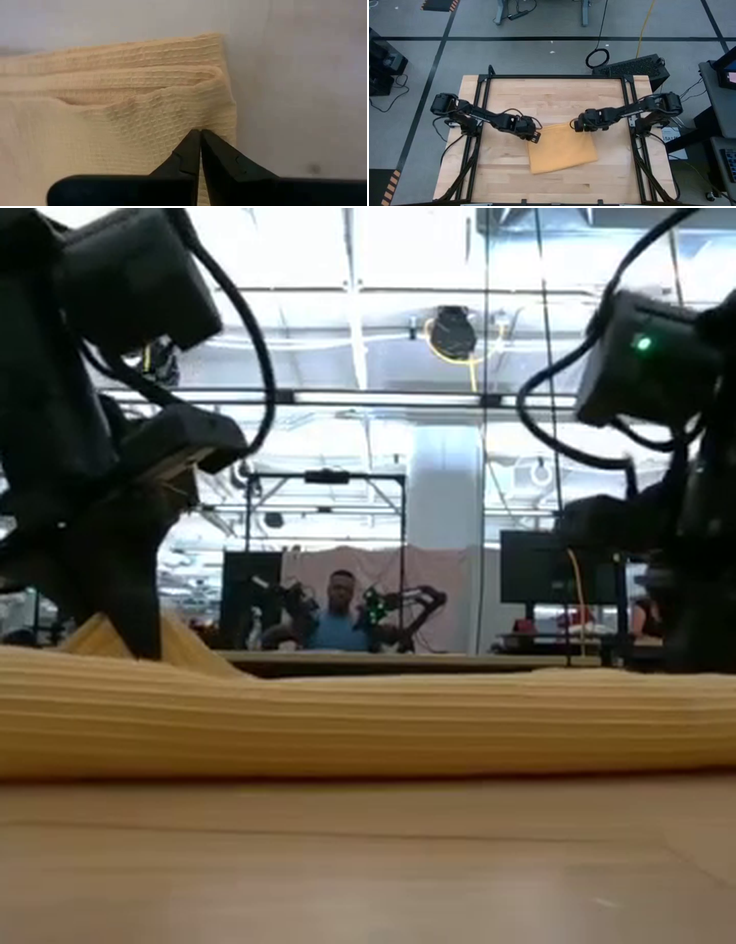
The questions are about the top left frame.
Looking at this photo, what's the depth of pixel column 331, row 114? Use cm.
Roughly 9.3 cm from the viewpoint.

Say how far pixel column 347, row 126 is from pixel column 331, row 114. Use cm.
About 0.9 cm apart.

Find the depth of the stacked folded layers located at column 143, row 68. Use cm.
I'd estimate 11.3 cm.

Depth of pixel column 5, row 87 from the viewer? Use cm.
Around 14.4 cm.

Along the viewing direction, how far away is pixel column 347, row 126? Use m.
0.092 m from the camera.

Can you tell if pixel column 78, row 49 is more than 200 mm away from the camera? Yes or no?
no

